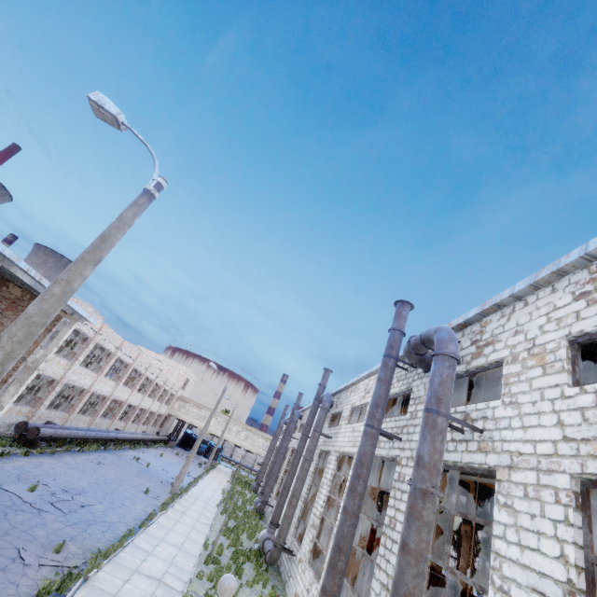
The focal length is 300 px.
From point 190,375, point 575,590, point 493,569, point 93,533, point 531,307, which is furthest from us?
point 190,375

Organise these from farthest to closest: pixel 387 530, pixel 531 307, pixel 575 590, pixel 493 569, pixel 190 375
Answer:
pixel 190 375 → pixel 387 530 → pixel 531 307 → pixel 493 569 → pixel 575 590

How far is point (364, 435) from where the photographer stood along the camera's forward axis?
10.6 m

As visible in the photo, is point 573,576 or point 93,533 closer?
point 573,576

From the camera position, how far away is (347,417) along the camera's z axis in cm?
1780

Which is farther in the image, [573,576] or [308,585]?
[308,585]

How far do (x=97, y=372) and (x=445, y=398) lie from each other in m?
28.9

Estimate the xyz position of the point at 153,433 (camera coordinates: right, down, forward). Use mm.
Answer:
(-23522, 21858, 48406)

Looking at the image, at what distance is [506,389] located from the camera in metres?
6.85

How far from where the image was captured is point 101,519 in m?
14.0

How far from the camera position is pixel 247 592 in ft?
43.9

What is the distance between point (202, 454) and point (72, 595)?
5670cm

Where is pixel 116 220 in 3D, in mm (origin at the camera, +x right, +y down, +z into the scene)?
(-3179, -1358, 5203)

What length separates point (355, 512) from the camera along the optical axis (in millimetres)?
9406

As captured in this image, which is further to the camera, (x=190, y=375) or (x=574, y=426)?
(x=190, y=375)

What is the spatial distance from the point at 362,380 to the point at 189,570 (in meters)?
12.0

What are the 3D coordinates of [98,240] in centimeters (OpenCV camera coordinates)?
(-334, -97, 498)

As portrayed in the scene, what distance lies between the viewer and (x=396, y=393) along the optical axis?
1257cm

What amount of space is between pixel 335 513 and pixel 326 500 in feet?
3.75

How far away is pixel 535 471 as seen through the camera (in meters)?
5.38

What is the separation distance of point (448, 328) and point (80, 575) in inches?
533

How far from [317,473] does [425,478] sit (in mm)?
16397

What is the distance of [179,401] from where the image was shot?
53125 mm
